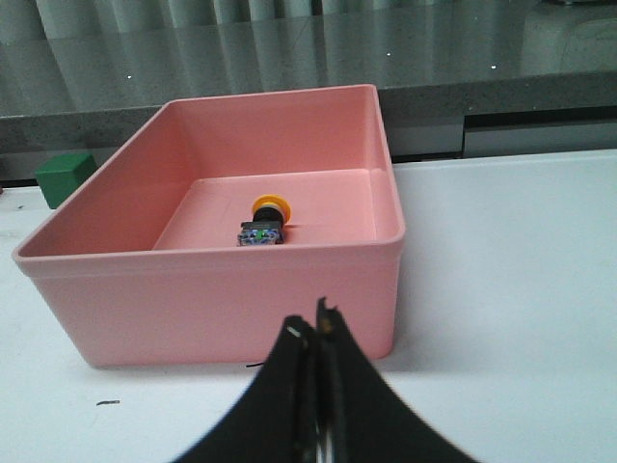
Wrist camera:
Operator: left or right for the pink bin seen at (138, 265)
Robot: left
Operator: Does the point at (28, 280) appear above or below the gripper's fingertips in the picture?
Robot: above
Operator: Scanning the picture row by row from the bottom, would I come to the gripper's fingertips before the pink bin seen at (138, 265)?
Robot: yes
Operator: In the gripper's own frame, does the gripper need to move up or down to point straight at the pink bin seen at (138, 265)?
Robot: down
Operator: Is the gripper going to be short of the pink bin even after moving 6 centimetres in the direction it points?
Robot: yes
